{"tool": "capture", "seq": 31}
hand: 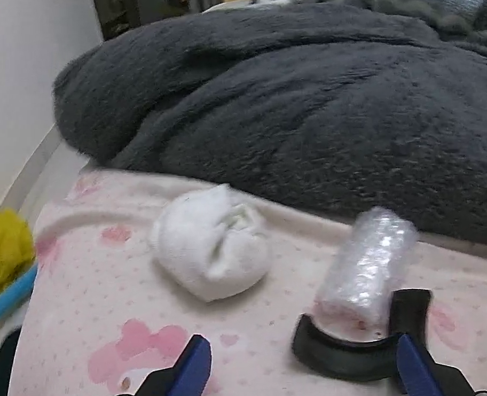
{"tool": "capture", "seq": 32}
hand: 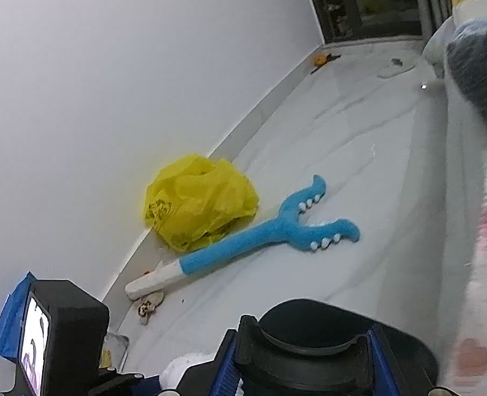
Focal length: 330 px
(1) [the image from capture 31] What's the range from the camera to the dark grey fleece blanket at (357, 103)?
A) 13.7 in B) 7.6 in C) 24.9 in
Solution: B
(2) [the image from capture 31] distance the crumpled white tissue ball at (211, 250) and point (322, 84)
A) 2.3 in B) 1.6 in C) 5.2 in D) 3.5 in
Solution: C
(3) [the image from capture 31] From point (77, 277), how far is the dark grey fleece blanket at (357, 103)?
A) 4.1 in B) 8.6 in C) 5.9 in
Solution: B
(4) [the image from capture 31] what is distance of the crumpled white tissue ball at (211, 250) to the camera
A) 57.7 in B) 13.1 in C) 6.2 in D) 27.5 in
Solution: C
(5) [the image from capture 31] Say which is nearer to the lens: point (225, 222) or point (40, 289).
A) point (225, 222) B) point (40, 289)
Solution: A
